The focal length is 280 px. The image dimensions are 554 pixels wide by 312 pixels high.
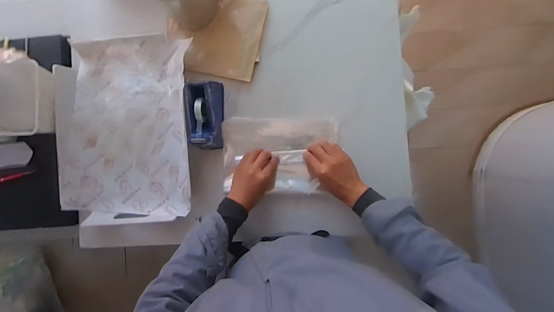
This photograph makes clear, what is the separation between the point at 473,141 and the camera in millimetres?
1499

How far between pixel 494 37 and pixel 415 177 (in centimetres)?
89.3

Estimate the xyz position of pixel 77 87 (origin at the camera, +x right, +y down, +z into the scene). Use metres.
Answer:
(-0.434, -0.148, 0.616)

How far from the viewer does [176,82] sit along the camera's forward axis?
1.930 ft

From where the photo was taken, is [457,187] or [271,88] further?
[457,187]

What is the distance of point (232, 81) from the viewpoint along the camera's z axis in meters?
0.614

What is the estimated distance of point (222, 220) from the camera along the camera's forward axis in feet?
1.649

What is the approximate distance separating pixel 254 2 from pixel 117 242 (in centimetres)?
58.5

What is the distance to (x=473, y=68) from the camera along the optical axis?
1.594 m

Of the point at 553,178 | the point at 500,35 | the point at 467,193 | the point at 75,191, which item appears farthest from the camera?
the point at 500,35

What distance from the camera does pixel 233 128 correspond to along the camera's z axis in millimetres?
607

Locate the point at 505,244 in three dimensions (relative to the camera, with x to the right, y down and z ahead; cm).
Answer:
(101.4, 39.4, 125.6)

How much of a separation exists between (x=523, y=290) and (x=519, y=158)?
553 mm

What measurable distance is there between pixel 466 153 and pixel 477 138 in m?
0.092

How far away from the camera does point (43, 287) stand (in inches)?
60.81

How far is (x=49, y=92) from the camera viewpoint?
58.3cm

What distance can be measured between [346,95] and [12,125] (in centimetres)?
67.6

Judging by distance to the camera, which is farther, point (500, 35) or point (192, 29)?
point (500, 35)

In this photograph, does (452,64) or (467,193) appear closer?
(467,193)

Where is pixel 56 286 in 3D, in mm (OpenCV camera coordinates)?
(-1248, 737, 1605)

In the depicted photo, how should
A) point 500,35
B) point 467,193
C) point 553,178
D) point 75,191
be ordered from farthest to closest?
point 500,35
point 467,193
point 553,178
point 75,191

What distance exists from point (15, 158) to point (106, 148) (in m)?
0.197

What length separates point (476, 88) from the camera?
5.135ft
